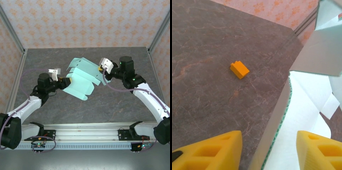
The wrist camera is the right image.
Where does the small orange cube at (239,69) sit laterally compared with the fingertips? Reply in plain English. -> Roughly 0.073 metres to the left for the small orange cube at (239,69).
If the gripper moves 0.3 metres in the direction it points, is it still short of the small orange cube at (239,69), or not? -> no
